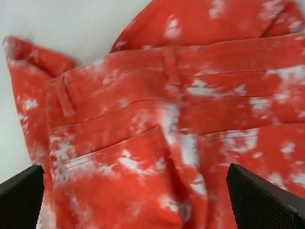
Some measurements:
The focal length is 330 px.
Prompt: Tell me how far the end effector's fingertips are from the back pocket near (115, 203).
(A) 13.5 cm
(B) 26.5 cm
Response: B

